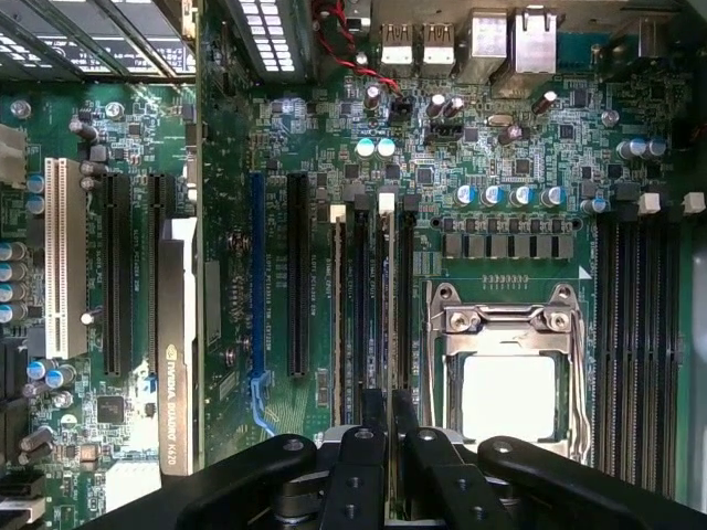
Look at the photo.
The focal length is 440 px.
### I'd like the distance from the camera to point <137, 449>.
I'd estimate 19.9 cm.

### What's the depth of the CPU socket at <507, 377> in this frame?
Around 19.6 cm.

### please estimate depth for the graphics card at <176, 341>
The graphics card at <176, 341> sits about 13.0 cm away.

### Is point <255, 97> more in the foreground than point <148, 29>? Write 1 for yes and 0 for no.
0

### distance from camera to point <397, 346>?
Roughly 19.9 cm from the viewpoint.

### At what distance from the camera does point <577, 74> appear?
About 20.1 cm from the camera.

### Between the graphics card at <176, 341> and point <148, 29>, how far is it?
11.4 cm

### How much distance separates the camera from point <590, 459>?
I'd estimate 20.3 cm.

